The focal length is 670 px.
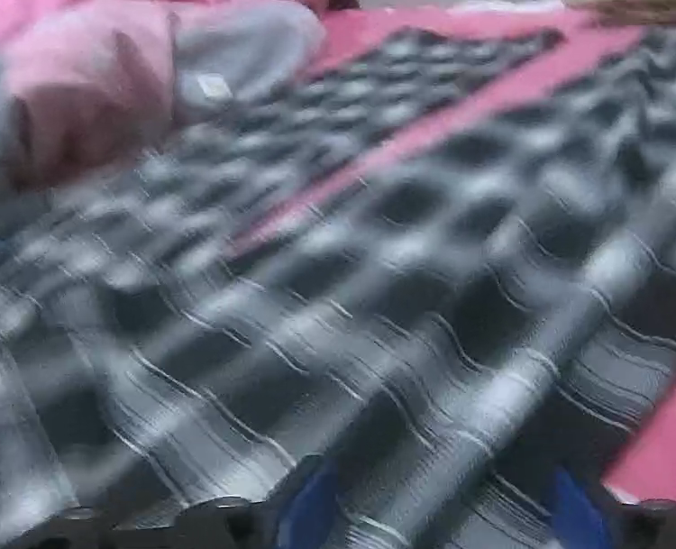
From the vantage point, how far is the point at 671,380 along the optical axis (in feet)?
0.56

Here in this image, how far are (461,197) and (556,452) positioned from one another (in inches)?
6.85

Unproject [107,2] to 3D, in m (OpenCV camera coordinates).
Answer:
(-0.241, -0.275, 0.623)

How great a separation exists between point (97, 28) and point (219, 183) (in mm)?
241

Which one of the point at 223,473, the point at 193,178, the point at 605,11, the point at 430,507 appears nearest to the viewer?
the point at 430,507

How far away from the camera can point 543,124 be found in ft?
1.18

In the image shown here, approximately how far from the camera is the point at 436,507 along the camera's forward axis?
153mm

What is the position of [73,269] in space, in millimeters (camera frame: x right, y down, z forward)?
(-169, -5, 409)

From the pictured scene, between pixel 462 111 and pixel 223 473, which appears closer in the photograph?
pixel 223 473

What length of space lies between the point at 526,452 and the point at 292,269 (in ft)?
0.53

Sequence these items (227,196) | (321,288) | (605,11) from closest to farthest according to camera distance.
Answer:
1. (321,288)
2. (227,196)
3. (605,11)

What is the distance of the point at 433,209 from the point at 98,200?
323mm

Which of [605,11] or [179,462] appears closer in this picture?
[179,462]

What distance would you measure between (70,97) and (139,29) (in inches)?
4.02

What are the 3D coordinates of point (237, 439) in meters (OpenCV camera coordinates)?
(-0.033, 0.052, 0.209)

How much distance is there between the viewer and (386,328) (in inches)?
9.26

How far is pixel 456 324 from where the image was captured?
21.9 centimetres

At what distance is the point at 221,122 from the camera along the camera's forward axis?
0.62 meters

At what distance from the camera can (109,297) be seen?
1.108 ft

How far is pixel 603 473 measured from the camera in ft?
0.49

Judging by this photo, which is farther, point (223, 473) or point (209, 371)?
point (209, 371)

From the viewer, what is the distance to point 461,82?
53.7 centimetres
